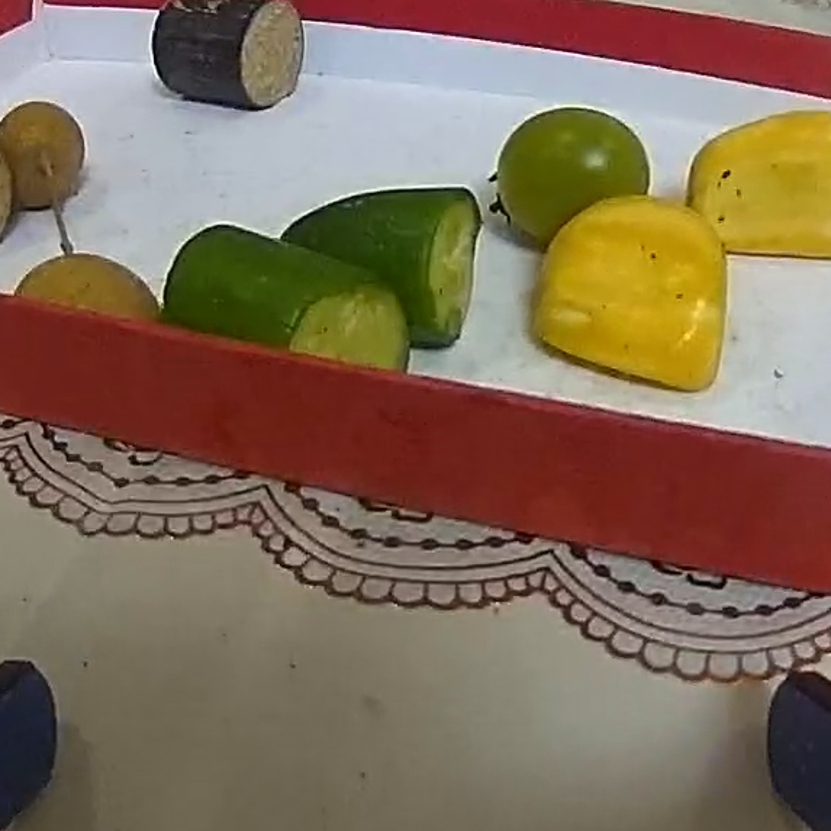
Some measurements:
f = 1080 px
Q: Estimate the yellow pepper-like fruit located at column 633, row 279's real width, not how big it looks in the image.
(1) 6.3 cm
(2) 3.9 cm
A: 2
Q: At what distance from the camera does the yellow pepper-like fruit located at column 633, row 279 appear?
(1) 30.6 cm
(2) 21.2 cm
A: 2
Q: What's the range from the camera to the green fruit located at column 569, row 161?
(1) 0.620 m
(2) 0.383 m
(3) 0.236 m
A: 3
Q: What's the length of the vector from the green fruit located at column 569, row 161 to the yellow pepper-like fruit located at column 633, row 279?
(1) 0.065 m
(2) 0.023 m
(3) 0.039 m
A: 3
